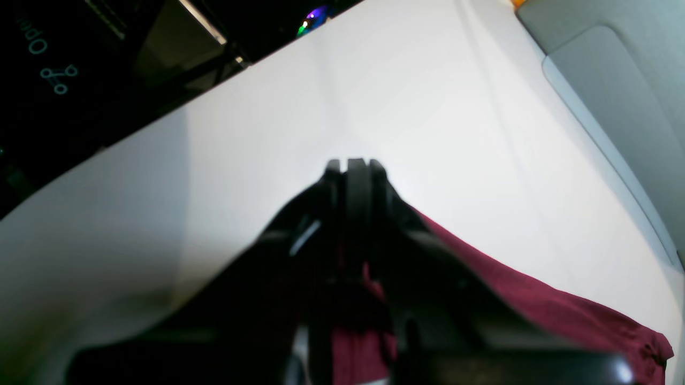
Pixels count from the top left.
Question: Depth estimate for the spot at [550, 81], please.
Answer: 53.5 centimeters.

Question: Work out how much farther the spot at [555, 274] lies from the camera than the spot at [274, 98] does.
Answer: 10.9 centimeters.

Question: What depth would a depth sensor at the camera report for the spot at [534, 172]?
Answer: 42.9 centimeters.

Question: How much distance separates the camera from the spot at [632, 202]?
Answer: 55.7 centimeters.

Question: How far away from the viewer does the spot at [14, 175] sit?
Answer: 48.2 centimeters.

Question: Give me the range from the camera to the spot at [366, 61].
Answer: 33.5 centimeters.

